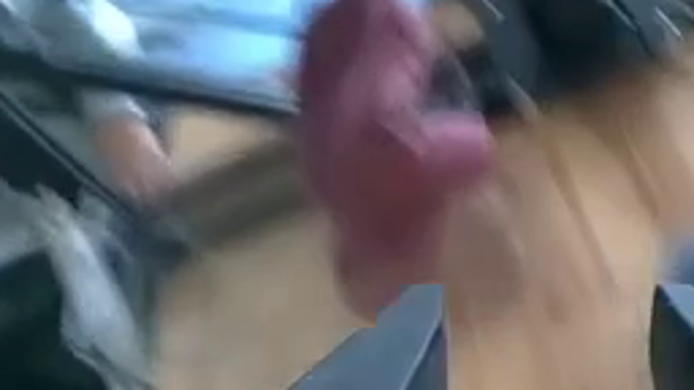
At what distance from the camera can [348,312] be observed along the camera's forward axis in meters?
0.57

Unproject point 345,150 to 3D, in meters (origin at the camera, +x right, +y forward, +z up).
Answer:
(0.001, 0.424, 0.022)

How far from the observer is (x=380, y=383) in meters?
0.08

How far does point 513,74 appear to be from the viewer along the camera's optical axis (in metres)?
0.60

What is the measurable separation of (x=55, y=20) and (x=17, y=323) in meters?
0.27

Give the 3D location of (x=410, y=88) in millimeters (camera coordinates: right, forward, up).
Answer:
(32, 420, 52)

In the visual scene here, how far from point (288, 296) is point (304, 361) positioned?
5.8 centimetres

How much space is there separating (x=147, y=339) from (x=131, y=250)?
2.60 inches

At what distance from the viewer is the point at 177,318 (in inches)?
25.67

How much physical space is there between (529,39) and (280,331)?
10.26 inches

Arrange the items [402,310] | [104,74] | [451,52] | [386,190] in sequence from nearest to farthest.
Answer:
[402,310] → [386,190] → [104,74] → [451,52]

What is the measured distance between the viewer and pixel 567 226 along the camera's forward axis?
1.723 ft

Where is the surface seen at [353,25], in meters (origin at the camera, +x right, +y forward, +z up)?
(0.005, 0.428, 0.082)

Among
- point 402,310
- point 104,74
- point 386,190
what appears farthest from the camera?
point 104,74

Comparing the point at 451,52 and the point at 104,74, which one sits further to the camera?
the point at 451,52

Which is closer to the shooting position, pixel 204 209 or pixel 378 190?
pixel 378 190

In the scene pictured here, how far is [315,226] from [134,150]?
0.494 feet

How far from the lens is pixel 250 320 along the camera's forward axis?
61.3cm

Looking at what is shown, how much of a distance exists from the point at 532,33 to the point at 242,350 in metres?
0.29

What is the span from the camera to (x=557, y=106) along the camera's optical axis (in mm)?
593

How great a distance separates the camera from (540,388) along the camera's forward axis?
0.47 metres

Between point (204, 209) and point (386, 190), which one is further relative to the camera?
point (204, 209)

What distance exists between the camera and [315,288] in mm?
602
